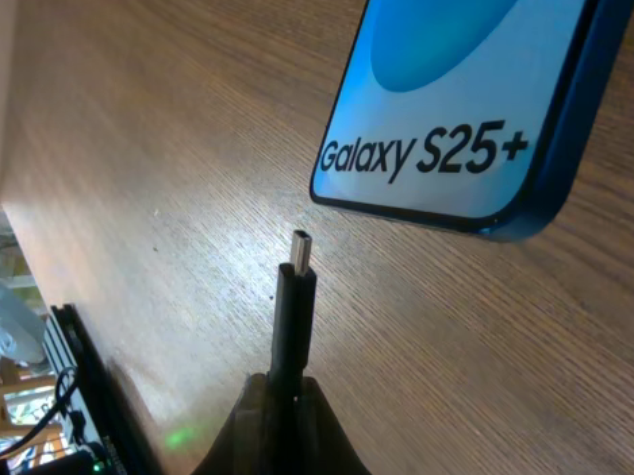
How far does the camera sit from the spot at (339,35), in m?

0.213

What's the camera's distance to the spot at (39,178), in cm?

52.8

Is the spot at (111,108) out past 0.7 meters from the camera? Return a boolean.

False

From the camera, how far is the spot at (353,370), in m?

0.215

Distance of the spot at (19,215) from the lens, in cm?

60.0

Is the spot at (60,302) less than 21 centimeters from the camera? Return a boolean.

False

